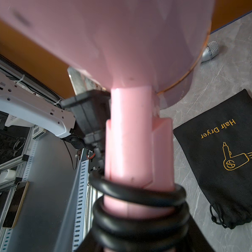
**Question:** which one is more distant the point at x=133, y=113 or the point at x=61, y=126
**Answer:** The point at x=61, y=126

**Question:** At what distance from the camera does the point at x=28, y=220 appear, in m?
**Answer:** 0.605 m

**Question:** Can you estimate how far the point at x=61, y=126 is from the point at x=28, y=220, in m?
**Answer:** 0.434 m

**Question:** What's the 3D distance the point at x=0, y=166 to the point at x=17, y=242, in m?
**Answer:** 0.447 m

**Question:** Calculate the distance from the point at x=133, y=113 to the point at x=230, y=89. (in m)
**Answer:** 0.433 m

